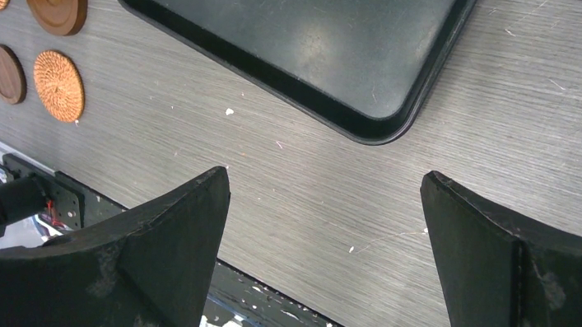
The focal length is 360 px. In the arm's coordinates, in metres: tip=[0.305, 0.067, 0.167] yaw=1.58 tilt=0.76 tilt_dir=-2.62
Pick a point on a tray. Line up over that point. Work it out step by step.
Tray: pixel (329, 14)
Where the gripper would land: (400, 121)
Error right in the image ≈ -0.068 m
Error up in the image ≈ 0.081 m
Image right, in the arm's axes = (cos(yaw), sin(yaw)) = (cos(1.58), sin(1.58)) = (-0.009, 1.000)
Image up, in the arm's axes = (-sin(yaw), cos(yaw)) = (-1.000, -0.009)
Move = error right × image right + error up × image up = -0.068 × (-0.009, 1.000) + 0.081 × (-1.000, -0.009) = (-0.080, -0.069) m
Goal = tip + move = (0.305, 0.067) + (-0.080, -0.069) = (0.225, -0.002) m
Length of the move = √((-0.080)² + (-0.069)²) = 0.106 m
Already lined up (within 0.02 m)? 0.106 ≥ 0.02, so no
